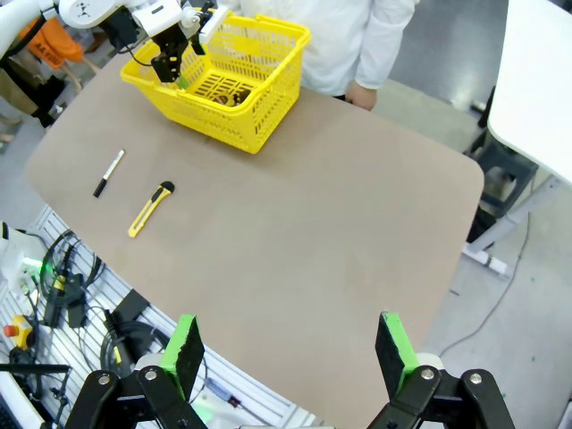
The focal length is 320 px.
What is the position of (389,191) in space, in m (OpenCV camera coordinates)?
(0.201, -0.059, 0.612)

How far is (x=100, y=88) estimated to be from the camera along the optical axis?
2.842 feet

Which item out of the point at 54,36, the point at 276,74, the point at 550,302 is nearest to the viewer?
the point at 276,74

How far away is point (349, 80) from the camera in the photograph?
0.797 m

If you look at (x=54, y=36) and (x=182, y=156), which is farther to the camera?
(x=54, y=36)

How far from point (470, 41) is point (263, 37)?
226.7cm

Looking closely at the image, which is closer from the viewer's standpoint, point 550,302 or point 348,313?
point 348,313

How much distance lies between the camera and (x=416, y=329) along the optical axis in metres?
0.512

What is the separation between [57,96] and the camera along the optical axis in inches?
90.47

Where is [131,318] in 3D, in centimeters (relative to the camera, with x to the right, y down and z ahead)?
(-38.0, 23.8, 71.3)

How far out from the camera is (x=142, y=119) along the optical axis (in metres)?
0.773

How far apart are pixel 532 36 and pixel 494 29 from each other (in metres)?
1.839

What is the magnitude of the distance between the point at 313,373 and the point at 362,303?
147 mm

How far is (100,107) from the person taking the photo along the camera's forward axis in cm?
82.6

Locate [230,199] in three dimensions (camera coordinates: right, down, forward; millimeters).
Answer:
(-113, -44, 647)

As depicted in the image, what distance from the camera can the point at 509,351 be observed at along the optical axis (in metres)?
1.232

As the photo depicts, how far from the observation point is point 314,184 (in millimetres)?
637

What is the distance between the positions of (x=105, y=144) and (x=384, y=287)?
76.6cm

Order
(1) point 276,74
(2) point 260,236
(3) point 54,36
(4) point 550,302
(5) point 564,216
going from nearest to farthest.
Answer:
(1) point 276,74, (2) point 260,236, (4) point 550,302, (5) point 564,216, (3) point 54,36

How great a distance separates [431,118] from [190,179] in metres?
1.617

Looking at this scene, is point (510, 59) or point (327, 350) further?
point (510, 59)

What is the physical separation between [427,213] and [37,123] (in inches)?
125.14

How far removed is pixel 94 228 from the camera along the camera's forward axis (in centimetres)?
66.7
